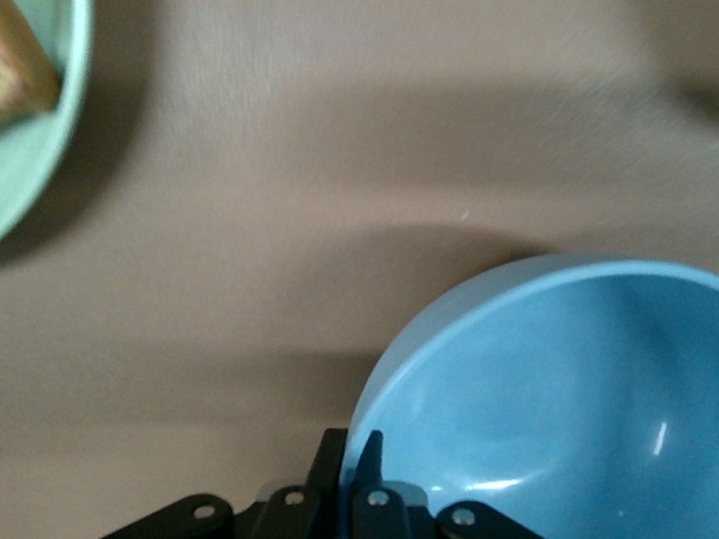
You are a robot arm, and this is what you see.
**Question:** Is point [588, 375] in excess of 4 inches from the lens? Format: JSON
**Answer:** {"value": true}

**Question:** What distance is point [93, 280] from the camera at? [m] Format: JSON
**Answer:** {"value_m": 0.187}

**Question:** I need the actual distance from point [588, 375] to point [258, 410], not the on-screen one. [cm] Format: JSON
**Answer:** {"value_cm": 12.6}

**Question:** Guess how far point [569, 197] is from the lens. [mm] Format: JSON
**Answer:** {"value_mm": 172}

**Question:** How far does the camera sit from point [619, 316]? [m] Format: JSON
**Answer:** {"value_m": 0.171}

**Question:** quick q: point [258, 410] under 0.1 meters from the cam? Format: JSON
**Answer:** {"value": false}

